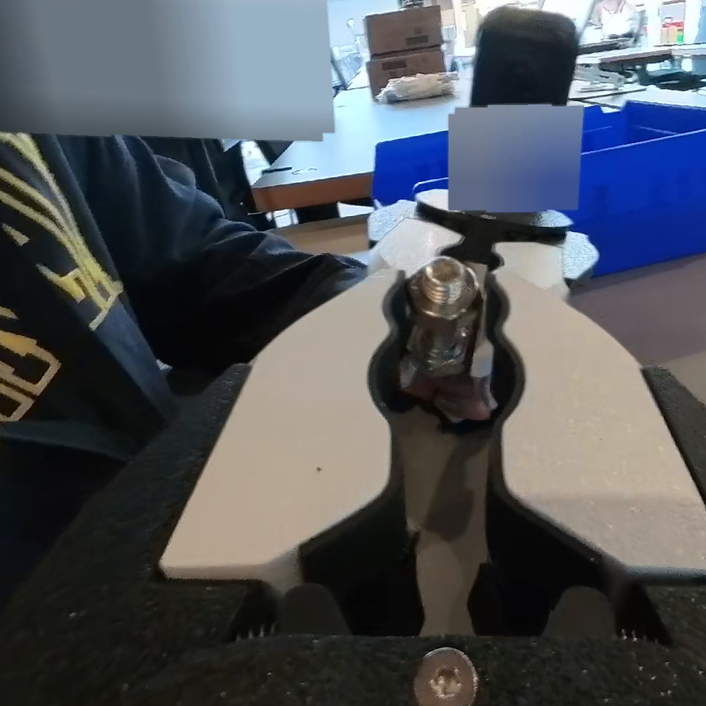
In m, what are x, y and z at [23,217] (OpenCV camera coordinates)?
(-0.118, -0.052, 0.220)

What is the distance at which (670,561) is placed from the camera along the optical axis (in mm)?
58

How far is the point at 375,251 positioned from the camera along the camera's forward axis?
0.601 ft

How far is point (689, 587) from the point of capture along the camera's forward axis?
5.6 centimetres

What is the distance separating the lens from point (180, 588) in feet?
0.219

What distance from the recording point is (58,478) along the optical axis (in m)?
0.199

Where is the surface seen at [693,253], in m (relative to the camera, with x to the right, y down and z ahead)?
(0.282, -0.083, 0.387)

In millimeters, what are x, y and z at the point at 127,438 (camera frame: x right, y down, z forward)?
(-84, 32, 230)

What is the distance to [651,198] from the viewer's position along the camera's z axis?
0.352m

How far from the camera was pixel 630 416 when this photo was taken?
0.076 metres

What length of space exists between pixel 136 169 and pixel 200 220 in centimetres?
4.8

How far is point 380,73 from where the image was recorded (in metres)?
1.841

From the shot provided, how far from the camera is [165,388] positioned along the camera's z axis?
0.881 feet
